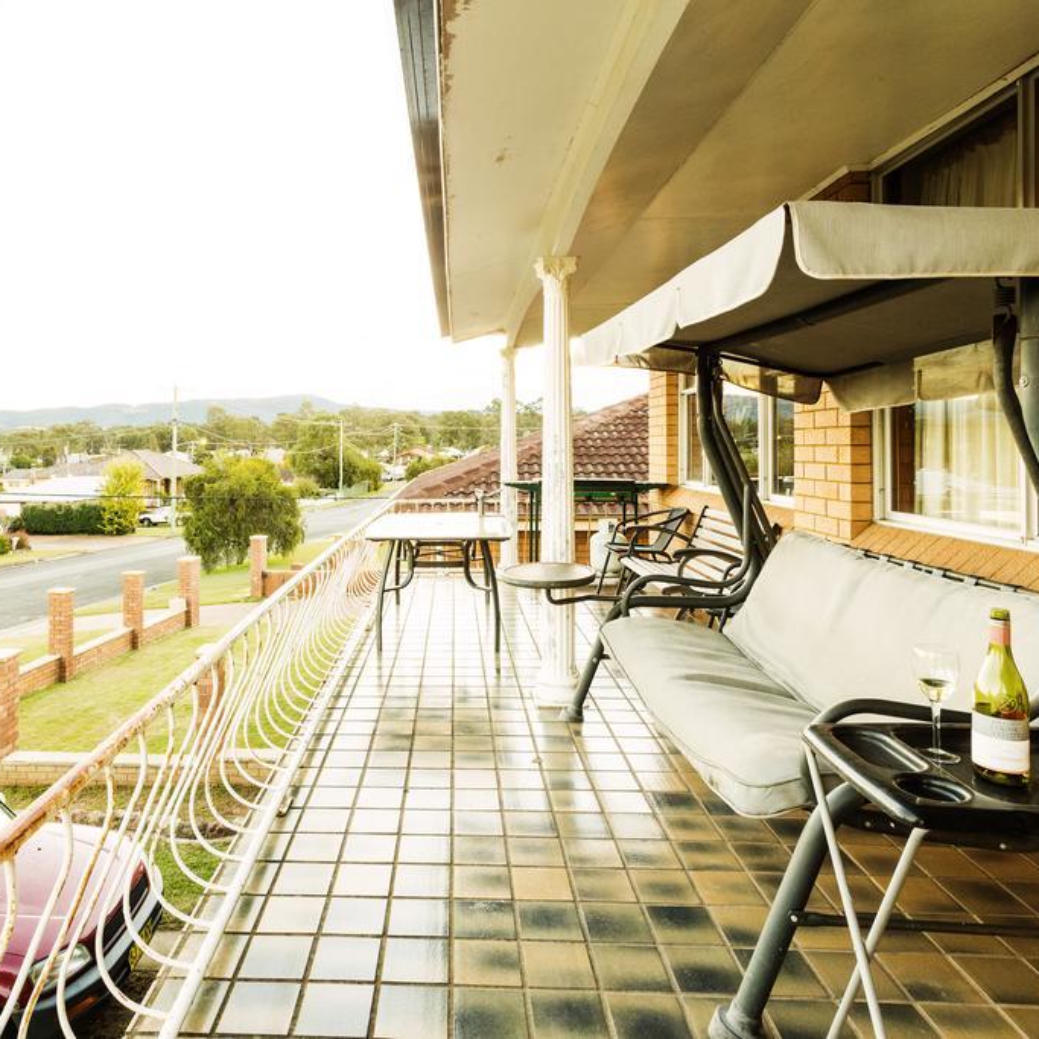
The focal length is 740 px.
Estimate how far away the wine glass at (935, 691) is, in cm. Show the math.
Edges: (935, 650), (938, 764)
Real size ≈ 21.1 cm
Apparent size = sqrt((938 - 935)^2 + (764 - 650)^2) = 114 px
Distance from the camera = focal length * real size / apparent size = 740 * 21.1 / 114 = 137.0 cm
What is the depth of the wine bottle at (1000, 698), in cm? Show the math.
Edges: (1000, 607), (1000, 786)
Real size ≈ 30.1 cm
Apparent size = 786 - 607 = 179 px
Distance from the camera = focal length * real size / apparent size = 740 * 30.1 / 179 = 124.4 cm
